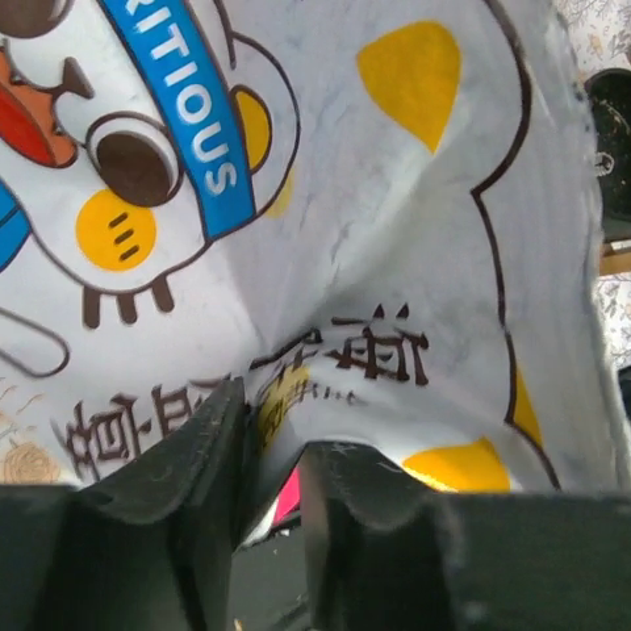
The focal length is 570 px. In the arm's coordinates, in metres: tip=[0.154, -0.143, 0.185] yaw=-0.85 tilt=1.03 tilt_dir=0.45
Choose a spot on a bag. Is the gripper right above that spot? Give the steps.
Bag: at (267, 243)
Where the gripper would land: (140, 384)
Offset right in the image ≈ -0.005 m (measured parallel to the ground, though from here the point appears right of the landing spot)
Offset up in the image ≈ 0.037 m
Image right, in the arm's axes = (cos(yaw), sin(yaw)) = (cos(-0.85), sin(-0.85)) = (0.660, -0.751)
Image up, in the arm's axes = (-sin(yaw), cos(yaw)) = (0.751, 0.660)
Move = offset right × image right + offset up × image up = -0.005 × (0.660, -0.751) + 0.037 × (0.751, 0.660) = (0.024, 0.028) m
Target = tip + move = (0.154, -0.143) + (0.024, 0.028) = (0.178, -0.115) m
Distance to move = √(0.024² + 0.028²) = 0.037 m
Lined up (within 0.02 m)? 0.037 ≥ 0.02, so no
